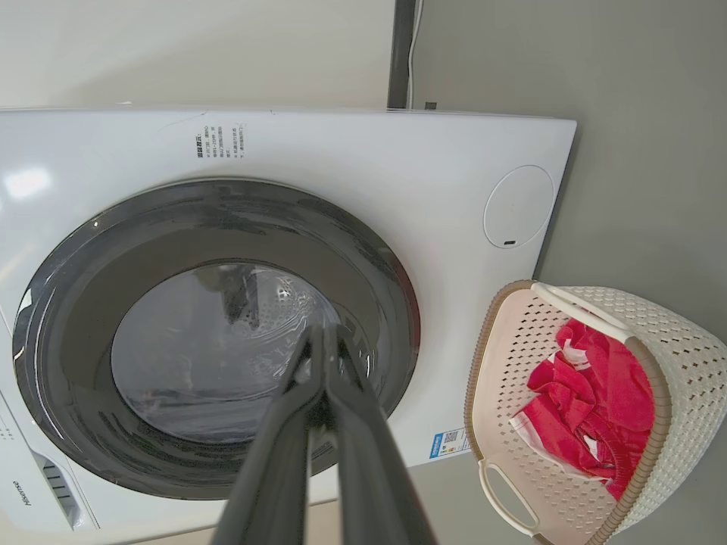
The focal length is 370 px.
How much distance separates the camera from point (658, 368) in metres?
0.30

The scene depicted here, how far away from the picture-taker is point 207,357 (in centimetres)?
48.2

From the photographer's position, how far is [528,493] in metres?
0.49

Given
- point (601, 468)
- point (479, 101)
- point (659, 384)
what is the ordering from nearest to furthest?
1. point (659, 384)
2. point (601, 468)
3. point (479, 101)

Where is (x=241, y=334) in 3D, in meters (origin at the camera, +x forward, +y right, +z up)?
(0.488, -0.163, -0.083)

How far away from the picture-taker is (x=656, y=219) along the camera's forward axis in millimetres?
431

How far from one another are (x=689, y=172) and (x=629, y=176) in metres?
0.06

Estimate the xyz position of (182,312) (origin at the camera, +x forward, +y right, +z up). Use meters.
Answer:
(0.435, -0.218, -0.048)

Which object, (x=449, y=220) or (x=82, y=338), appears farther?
(x=449, y=220)

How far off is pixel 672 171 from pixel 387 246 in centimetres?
28.6

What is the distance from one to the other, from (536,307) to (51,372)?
0.55 meters

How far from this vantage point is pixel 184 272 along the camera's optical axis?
0.38 metres

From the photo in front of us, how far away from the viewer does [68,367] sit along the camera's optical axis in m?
0.36

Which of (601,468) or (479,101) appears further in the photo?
(479,101)

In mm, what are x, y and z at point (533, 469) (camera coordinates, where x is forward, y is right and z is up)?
(506, 225, -262)

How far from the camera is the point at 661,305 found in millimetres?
429

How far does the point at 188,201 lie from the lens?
13.70 inches

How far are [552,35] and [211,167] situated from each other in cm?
44.4

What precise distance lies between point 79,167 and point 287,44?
53.0 centimetres

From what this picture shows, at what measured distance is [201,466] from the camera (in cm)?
50.8

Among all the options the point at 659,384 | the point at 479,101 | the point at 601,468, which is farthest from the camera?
the point at 479,101

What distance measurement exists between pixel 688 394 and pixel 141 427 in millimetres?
569
